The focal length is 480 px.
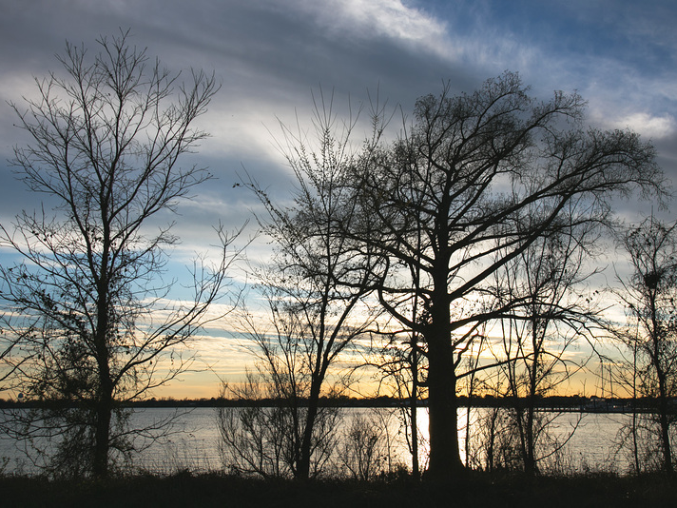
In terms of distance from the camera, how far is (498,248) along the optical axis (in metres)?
12.9

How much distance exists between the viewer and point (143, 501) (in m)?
7.52

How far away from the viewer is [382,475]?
9.51 m

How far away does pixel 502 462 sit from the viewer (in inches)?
521

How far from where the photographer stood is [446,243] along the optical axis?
13.1m

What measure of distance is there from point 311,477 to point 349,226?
4.58 metres

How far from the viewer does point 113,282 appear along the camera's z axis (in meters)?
8.29

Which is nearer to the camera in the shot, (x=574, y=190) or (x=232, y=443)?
(x=232, y=443)

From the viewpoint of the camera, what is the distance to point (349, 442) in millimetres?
14061

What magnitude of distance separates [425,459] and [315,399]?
652 cm

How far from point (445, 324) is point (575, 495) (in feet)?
13.3

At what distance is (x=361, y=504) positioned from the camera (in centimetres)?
773

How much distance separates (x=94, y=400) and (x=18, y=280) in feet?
7.56

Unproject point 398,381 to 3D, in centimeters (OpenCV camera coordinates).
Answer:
(117, 247, 929)

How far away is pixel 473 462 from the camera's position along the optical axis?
12.1 meters

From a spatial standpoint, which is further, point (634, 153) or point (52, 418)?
point (634, 153)

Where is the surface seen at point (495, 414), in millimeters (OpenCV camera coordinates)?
(4079, 4155, 12434)

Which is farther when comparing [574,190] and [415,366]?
[574,190]

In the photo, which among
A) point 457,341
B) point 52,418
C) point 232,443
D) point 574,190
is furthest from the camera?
point 574,190

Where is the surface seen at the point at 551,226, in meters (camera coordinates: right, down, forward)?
(5.75, -0.73, 12.94)

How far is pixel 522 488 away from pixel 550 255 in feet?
22.2

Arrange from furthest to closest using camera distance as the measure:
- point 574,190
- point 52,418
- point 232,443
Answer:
point 574,190, point 232,443, point 52,418

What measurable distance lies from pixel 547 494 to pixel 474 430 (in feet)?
22.2
